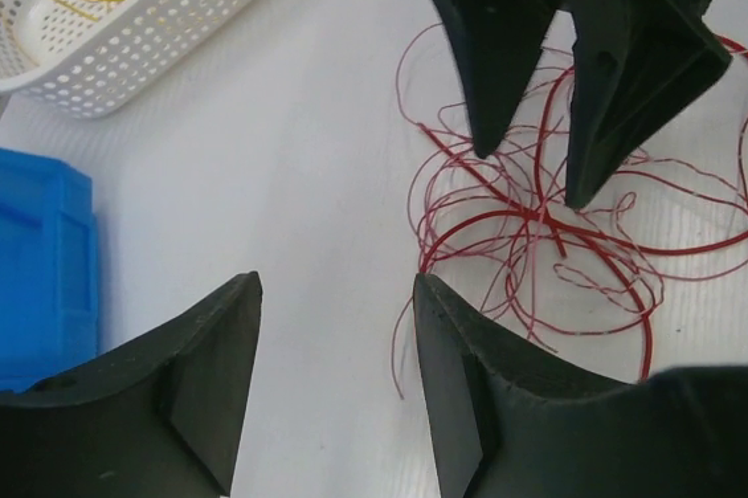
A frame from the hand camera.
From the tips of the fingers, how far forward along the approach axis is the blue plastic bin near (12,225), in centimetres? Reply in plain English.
The approach-axis offset between the TCP and the blue plastic bin near (12,225) is 17.2 cm.
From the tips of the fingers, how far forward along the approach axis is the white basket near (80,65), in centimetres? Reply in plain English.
The approach-axis offset between the TCP and the white basket near (80,65) is 24.2 cm.
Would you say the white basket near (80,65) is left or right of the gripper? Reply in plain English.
The white basket near (80,65) is positioned to the gripper's left.
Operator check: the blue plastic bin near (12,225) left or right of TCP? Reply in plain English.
The blue plastic bin near (12,225) lies to the gripper's left.
